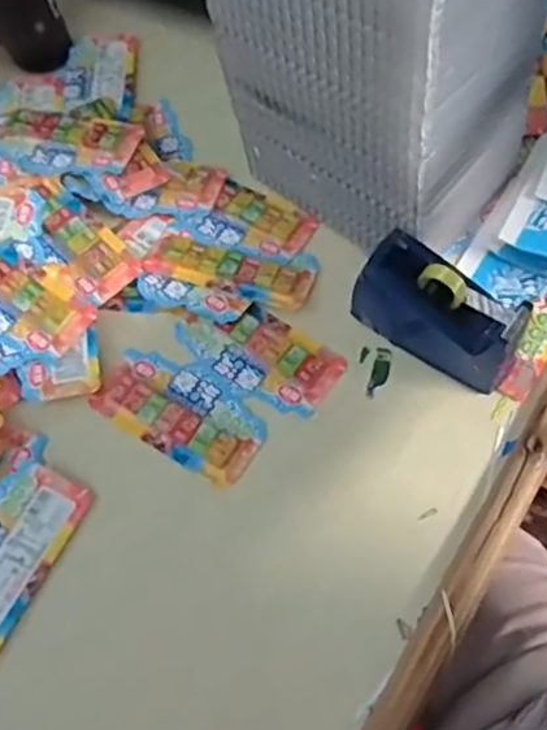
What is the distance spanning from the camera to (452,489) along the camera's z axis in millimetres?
565

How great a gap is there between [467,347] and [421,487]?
0.392ft

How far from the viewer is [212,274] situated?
2.083ft

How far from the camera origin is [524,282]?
0.614 metres

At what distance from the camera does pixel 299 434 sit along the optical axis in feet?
1.941

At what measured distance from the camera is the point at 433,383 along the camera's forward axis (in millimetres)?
585

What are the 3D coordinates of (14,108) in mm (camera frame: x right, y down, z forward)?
(-252, -255, 723)

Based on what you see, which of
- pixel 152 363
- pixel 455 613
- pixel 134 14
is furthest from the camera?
pixel 134 14

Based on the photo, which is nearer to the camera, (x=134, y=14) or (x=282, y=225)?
(x=282, y=225)

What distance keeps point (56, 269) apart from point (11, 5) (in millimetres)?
288

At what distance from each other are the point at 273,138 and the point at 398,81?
0.580ft

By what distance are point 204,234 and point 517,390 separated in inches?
12.21

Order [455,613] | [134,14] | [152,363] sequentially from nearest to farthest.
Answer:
[455,613] < [152,363] < [134,14]

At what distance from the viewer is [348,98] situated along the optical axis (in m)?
0.488

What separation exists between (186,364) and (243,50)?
0.254 metres

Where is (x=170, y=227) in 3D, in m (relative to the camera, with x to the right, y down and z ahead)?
(-0.092, -0.128, 0.668)

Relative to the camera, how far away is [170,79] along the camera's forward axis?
2.465 feet

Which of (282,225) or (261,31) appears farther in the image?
(282,225)

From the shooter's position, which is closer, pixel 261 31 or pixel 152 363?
pixel 261 31

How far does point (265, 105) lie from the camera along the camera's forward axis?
567 mm

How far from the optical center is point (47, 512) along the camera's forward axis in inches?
22.41

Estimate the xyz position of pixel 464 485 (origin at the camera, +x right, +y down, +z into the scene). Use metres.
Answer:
(0.152, 0.093, 0.563)

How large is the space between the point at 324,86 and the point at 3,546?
1.347 ft
